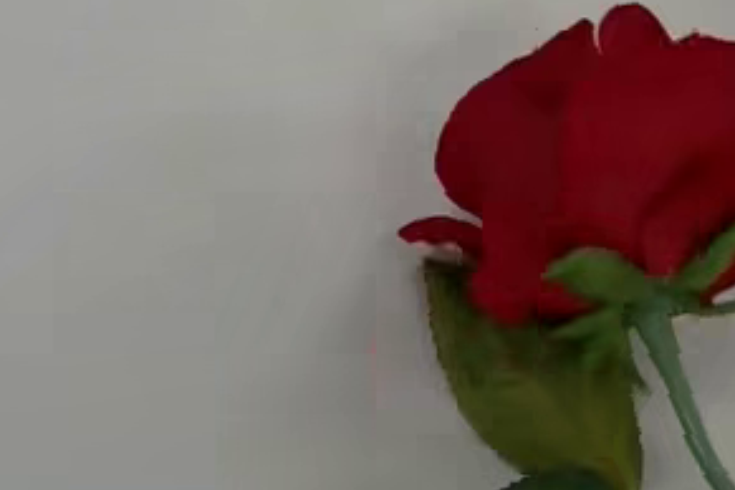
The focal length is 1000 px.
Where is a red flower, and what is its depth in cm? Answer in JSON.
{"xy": [642, 145], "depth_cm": 21.3}
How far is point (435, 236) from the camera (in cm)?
25.3
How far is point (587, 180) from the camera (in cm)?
21.0
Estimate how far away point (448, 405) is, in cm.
24.7
